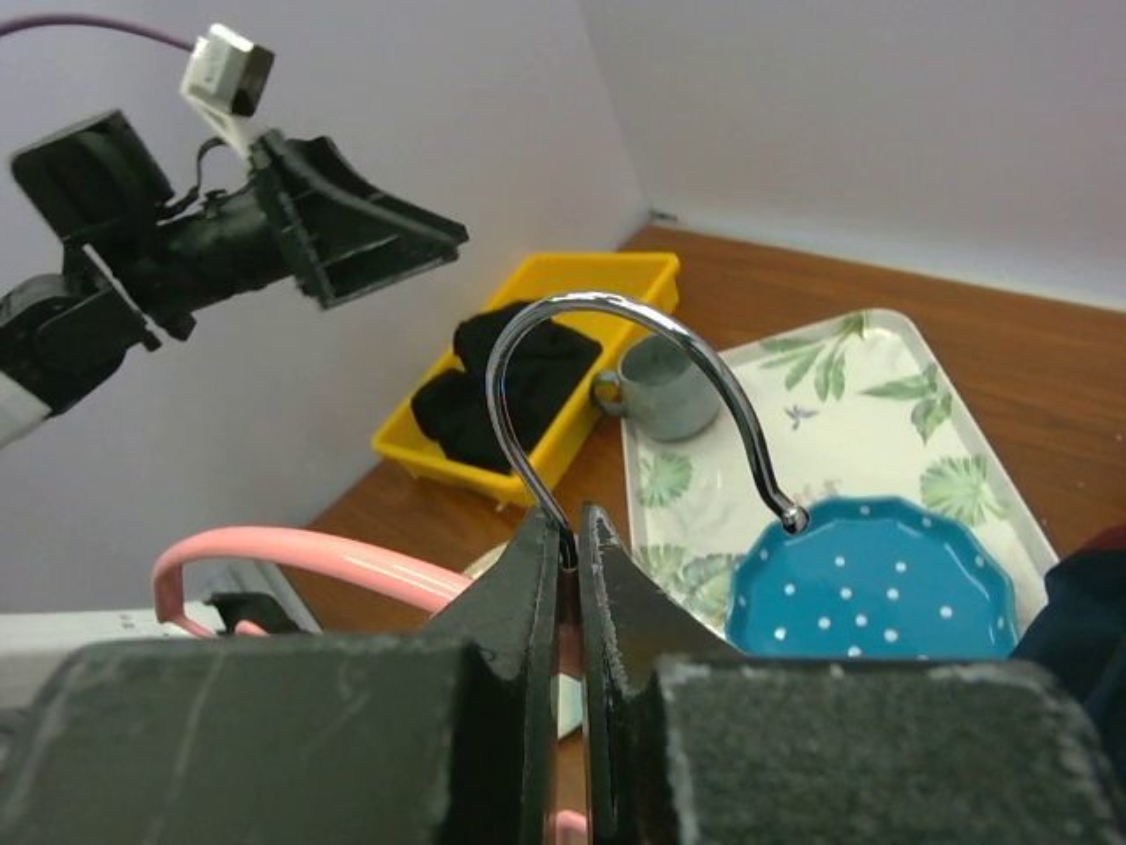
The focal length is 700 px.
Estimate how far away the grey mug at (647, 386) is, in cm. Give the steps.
Actual span ≈ 10.4 cm
Opposite edges: (621, 358), (692, 434)
Span in pixels = √((692 - 621)² + (434 - 358)²) = 104 px
Distance from the camera = focal length × actual span / span in pixels = 700 × 10.4 / 104 = 70.0 cm
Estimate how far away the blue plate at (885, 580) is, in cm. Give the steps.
Actual span ≈ 18.9 cm
Opposite edges: (734, 578), (1007, 578)
Span in pixels = 1007 - 734 = 273 px
Distance from the camera = focal length × actual span / span in pixels = 700 × 18.9 / 273 = 48.5 cm
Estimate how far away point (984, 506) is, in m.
0.54
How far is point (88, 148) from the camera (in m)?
0.38
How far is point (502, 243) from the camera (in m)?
0.95
